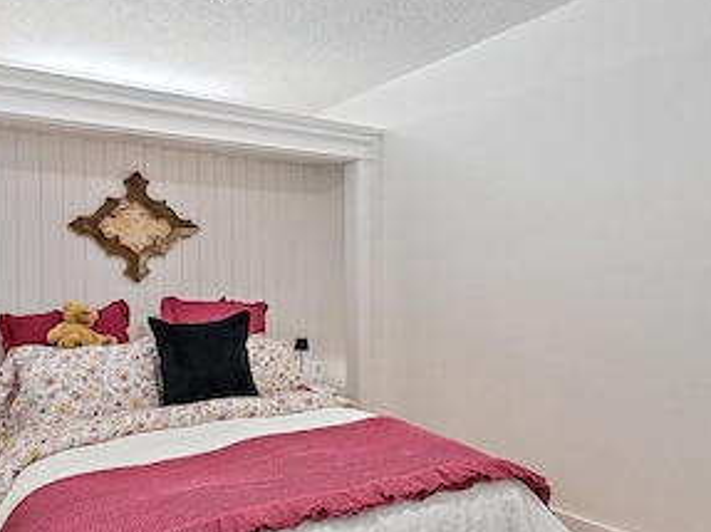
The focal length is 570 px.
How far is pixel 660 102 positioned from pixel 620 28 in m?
0.40

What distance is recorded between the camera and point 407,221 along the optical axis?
369cm

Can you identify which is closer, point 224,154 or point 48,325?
point 48,325

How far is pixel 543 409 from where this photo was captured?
2938mm

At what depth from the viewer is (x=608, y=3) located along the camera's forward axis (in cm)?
278

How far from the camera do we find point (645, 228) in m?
2.63

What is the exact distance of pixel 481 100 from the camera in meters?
3.30

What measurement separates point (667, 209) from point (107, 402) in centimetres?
249

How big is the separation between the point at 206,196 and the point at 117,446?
1.96 meters

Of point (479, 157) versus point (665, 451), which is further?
point (479, 157)

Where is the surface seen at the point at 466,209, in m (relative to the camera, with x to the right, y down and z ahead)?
(0.59, -0.31, 3.35)

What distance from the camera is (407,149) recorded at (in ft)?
12.2

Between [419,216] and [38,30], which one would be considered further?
[419,216]

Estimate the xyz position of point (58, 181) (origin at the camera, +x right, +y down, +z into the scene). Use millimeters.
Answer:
(-1656, -458, 3004)

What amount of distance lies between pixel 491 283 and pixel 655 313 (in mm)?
827

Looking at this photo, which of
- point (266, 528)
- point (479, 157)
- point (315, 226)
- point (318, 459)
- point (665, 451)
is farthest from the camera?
point (315, 226)

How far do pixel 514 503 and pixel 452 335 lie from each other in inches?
65.7

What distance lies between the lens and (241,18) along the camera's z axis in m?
2.71

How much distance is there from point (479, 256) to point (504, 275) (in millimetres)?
192

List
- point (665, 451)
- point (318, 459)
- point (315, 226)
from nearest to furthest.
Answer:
point (318, 459) < point (665, 451) < point (315, 226)

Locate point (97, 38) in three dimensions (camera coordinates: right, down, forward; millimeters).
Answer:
(-1295, -1120, 2759)

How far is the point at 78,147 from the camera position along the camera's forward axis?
3.08 metres

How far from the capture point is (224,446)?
1.92 metres
